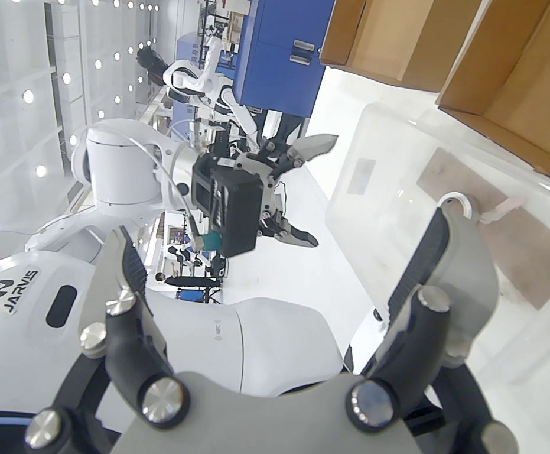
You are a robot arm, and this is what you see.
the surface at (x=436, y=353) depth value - 7.1 cm
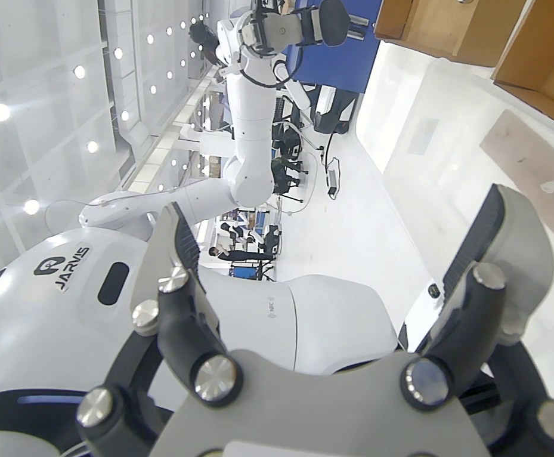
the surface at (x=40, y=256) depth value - 41.0 cm
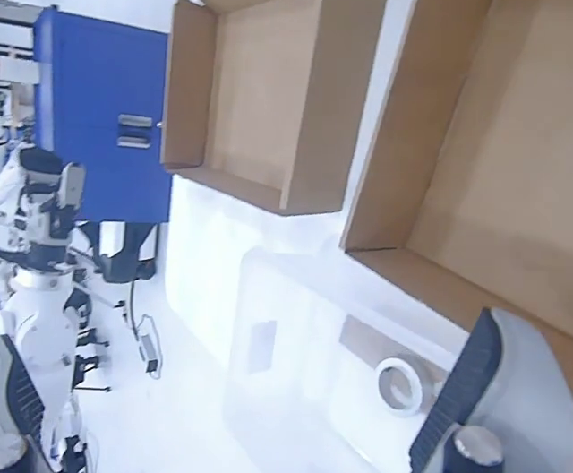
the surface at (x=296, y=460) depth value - 39.8 cm
